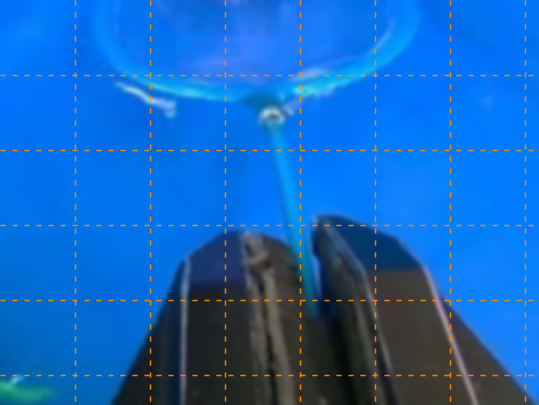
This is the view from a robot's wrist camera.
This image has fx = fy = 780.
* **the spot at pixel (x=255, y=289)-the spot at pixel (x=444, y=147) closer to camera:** the spot at pixel (x=255, y=289)
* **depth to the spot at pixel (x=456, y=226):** 17.4cm
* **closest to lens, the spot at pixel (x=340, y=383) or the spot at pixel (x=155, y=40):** the spot at pixel (x=340, y=383)
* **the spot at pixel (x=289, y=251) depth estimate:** 8.7cm
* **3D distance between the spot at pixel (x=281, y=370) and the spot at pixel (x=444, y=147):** 12.7cm
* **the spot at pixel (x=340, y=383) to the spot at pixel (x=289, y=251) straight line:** 2.1cm
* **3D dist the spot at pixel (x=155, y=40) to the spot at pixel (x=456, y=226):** 8.2cm
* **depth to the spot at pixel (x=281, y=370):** 6.7cm
